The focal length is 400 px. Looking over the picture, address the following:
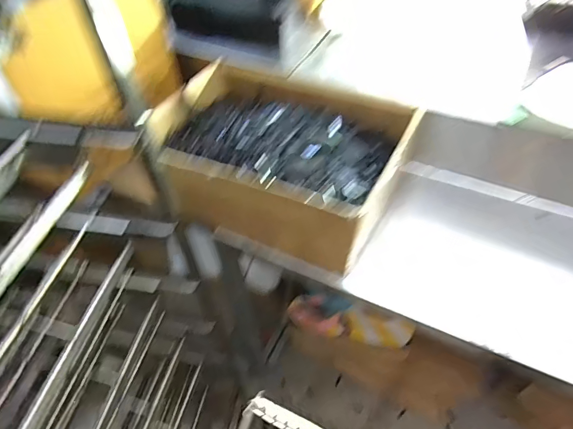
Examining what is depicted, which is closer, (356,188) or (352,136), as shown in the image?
(356,188)

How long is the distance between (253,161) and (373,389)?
0.847 m

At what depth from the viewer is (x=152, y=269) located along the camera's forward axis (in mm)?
675

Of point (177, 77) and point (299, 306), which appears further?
point (299, 306)

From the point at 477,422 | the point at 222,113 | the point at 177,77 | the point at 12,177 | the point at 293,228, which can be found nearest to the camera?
the point at 12,177

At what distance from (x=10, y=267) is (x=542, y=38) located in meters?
0.935

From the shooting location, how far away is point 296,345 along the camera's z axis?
3.980 ft

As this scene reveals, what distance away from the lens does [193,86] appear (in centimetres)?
74.4

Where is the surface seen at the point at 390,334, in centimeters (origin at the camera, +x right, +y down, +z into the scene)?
(24.4, 28.2, 93.0)

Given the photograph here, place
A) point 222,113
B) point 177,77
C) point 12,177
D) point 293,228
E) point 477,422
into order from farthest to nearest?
1. point 477,422
2. point 177,77
3. point 222,113
4. point 293,228
5. point 12,177

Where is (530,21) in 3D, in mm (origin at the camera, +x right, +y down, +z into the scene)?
(479, -379, 776)

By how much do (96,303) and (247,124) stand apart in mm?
366

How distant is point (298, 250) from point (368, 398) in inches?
30.16

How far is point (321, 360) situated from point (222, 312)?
1.404ft

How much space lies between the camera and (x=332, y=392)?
1.192 m

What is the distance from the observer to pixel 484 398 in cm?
116.2

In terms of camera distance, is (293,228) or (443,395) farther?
(443,395)

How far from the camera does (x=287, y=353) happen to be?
1.215 meters

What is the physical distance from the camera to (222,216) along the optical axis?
0.653 m

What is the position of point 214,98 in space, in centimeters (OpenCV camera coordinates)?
(-14.0, -22.8, 77.3)

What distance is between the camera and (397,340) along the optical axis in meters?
0.927

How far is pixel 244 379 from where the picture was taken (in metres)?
1.190

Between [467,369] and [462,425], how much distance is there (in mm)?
151
